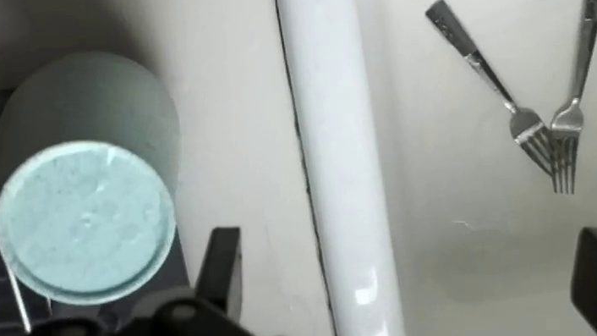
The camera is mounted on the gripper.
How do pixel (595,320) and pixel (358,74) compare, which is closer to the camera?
Pixel (595,320)
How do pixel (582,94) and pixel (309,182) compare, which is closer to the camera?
Pixel (309,182)
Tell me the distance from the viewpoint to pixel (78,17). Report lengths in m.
About 0.373 meters
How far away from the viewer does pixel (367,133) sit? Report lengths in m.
About 0.375 meters
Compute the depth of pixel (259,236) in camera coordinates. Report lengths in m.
About 0.403 meters
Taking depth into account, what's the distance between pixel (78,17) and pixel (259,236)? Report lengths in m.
About 0.175 meters
